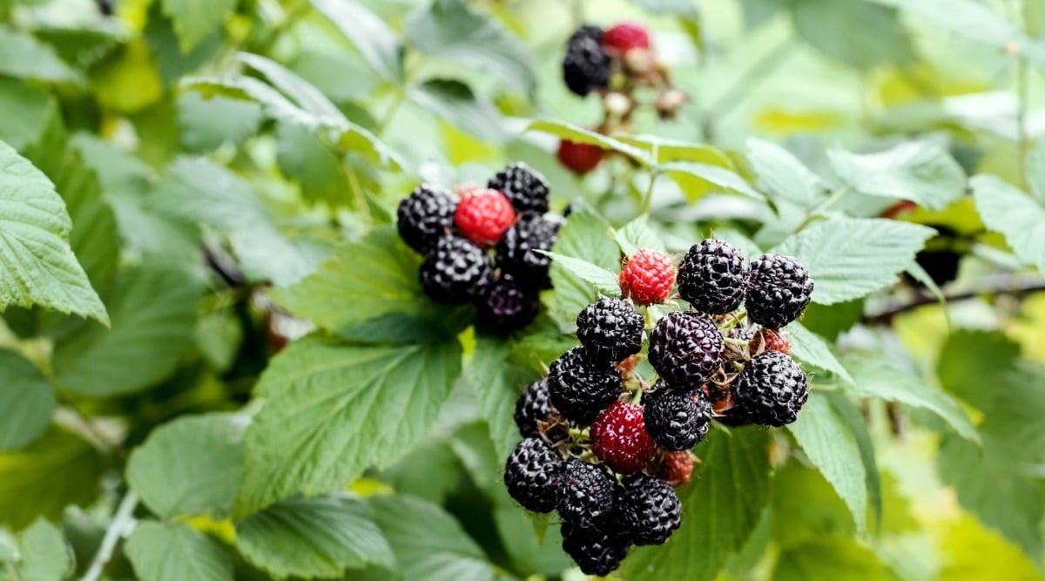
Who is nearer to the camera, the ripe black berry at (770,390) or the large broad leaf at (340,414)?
the ripe black berry
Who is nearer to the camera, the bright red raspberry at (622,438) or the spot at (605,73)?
the bright red raspberry at (622,438)
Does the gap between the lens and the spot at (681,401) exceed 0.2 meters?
yes
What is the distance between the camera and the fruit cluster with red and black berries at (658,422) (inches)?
10.0 inches
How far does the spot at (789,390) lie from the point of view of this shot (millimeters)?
254 millimeters
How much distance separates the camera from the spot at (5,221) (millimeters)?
266 millimeters
